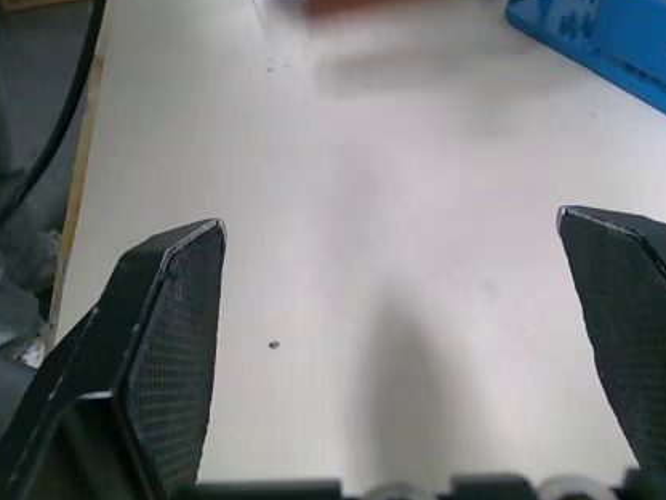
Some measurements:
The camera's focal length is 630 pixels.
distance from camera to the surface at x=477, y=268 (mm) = 169
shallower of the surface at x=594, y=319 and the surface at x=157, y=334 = surface at x=157, y=334
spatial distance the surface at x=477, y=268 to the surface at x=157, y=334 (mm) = 114
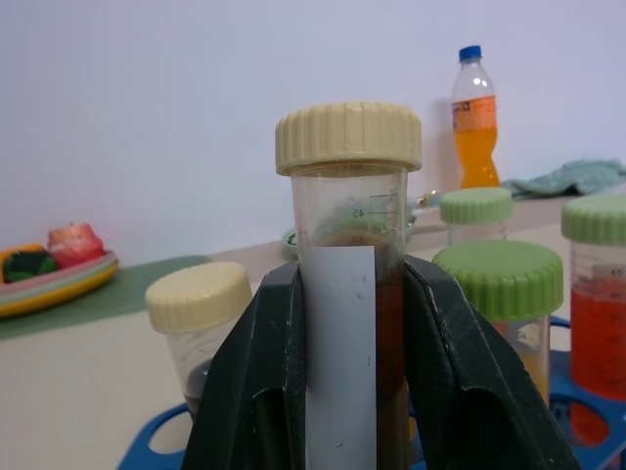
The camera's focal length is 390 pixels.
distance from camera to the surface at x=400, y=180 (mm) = 83
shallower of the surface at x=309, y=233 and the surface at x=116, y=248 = surface at x=309, y=233
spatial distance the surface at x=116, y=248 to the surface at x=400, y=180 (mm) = 637
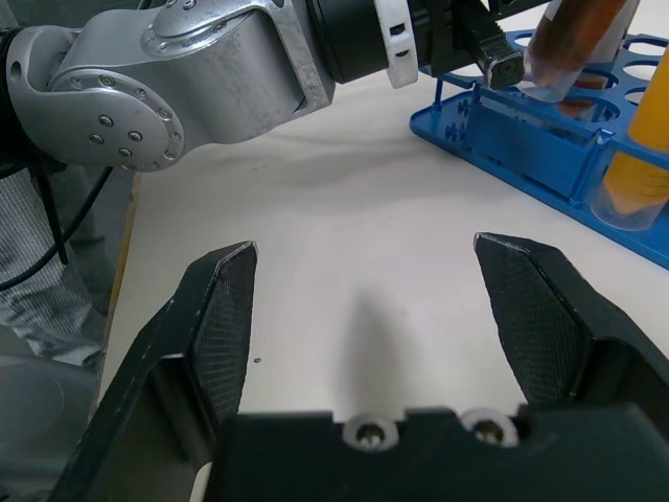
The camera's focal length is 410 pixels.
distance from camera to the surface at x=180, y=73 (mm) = 146
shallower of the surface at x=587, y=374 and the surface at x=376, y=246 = surface at x=587, y=374
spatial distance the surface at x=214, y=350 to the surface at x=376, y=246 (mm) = 127
